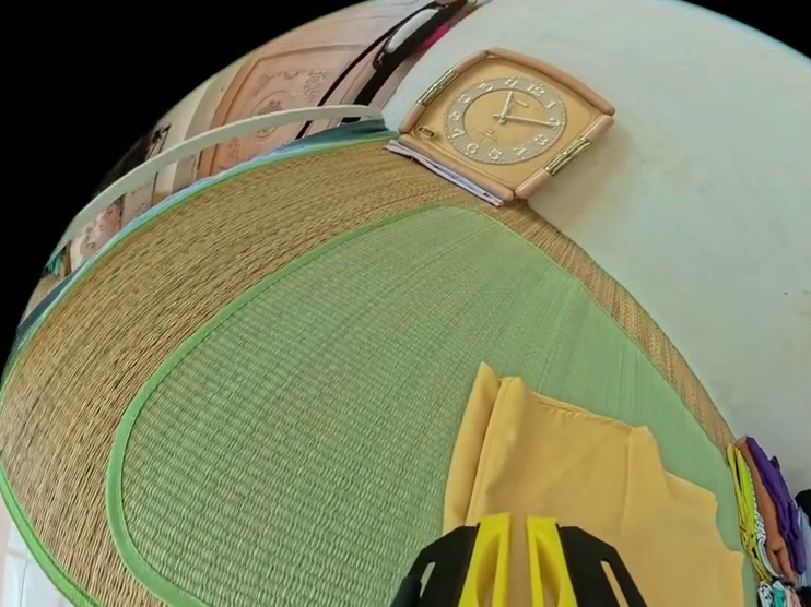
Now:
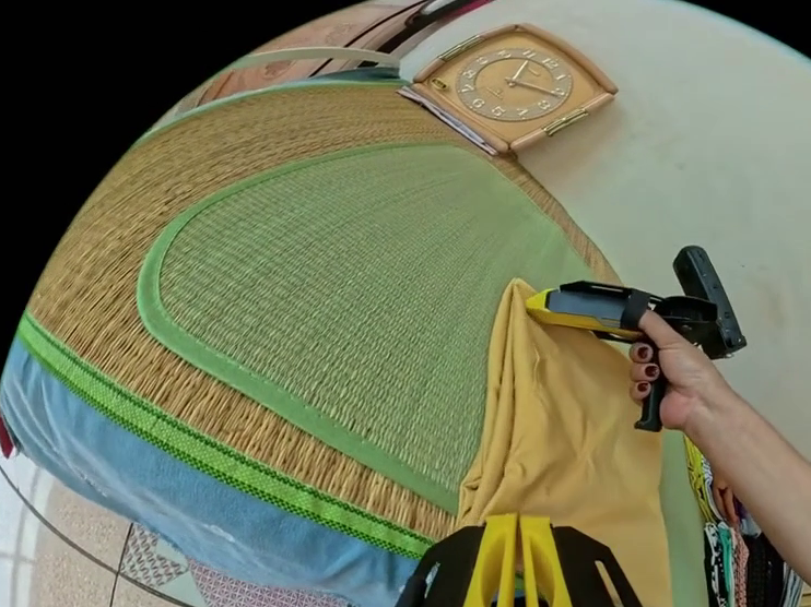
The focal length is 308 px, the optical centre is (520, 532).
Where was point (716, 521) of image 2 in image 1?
[771, 580]
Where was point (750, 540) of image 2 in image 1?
[808, 596]
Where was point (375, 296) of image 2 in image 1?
[328, 477]
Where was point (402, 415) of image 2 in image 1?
out of view
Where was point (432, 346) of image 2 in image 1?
[397, 523]
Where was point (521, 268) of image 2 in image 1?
[526, 354]
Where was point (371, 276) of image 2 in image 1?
[323, 449]
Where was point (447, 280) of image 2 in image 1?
[421, 414]
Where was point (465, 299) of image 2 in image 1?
[443, 435]
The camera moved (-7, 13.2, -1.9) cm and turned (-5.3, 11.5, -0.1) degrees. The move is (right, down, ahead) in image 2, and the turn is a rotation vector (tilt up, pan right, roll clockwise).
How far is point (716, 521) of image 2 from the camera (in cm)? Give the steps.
Same point in image 1: (771, 580)
Lens distortion: too large to triangulate
Estimated depth ≈ 110.4 cm
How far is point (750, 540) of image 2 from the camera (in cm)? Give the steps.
Same point in image 1: (808, 596)
Lens distortion: too large to triangulate
Estimated depth ≈ 121.4 cm
